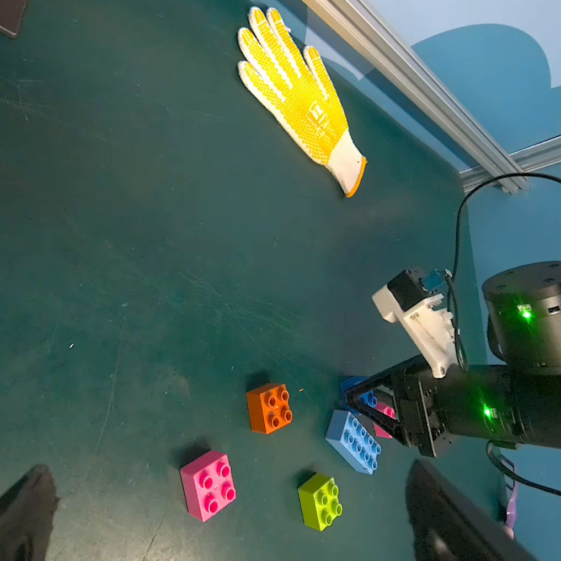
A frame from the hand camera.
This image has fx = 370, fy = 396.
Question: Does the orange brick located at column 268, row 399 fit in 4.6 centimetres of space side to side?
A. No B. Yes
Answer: B. Yes

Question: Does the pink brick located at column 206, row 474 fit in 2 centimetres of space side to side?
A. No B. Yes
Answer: A. No

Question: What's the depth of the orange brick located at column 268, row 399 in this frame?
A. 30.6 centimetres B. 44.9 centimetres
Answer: A. 30.6 centimetres

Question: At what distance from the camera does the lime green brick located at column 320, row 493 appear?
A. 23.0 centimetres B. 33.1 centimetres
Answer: B. 33.1 centimetres

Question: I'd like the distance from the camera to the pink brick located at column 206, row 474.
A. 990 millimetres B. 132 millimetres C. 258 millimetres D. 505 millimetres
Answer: C. 258 millimetres

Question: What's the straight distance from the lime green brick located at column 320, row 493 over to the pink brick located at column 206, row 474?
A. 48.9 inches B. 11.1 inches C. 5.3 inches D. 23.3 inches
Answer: C. 5.3 inches

